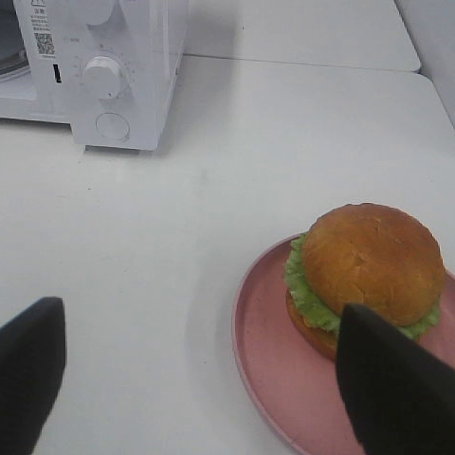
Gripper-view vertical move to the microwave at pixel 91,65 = Up
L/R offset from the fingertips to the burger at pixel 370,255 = Right 11 cm
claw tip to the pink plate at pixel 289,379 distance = 26 cm
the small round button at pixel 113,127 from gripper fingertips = 40 cm
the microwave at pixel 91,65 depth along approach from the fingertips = 35 cm
